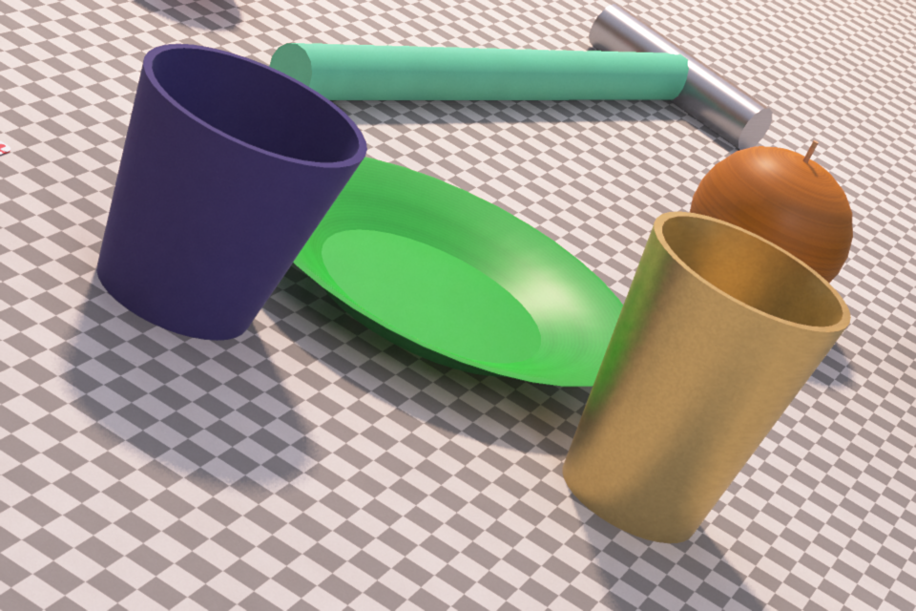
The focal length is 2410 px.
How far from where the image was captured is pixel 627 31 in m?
1.30

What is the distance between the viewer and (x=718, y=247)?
84.5 cm

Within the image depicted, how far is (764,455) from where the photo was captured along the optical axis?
3.063 feet

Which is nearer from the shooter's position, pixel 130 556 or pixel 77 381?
pixel 130 556

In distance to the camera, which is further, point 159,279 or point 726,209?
point 726,209

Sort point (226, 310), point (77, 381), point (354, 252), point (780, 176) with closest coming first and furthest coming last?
point (77, 381), point (226, 310), point (354, 252), point (780, 176)

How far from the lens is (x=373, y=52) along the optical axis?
1071 mm

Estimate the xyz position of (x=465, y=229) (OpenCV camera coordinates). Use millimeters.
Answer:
(3, -31, 974)

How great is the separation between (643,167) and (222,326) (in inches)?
15.99

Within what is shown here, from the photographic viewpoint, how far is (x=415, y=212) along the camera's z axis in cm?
96.9

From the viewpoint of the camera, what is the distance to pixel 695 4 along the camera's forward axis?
4.917ft

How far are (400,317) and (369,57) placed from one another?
0.693ft

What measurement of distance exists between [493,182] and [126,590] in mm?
439

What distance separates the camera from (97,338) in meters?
0.78

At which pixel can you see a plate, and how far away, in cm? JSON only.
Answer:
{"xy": [459, 280], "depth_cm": 94.5}

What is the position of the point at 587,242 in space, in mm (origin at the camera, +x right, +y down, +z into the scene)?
(56, -27, 1053)

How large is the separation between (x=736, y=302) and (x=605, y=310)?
0.17m

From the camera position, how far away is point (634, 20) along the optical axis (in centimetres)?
130.2
